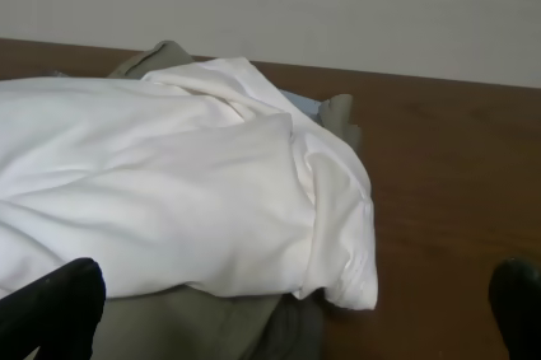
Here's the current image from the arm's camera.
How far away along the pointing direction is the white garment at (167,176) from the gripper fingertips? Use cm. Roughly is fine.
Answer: 11 cm
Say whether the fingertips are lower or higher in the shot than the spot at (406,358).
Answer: higher
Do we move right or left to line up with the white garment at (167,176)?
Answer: left
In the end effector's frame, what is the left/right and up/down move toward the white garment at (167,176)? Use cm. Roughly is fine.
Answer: 7 cm left, 4 cm down
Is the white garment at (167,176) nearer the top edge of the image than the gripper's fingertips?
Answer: yes
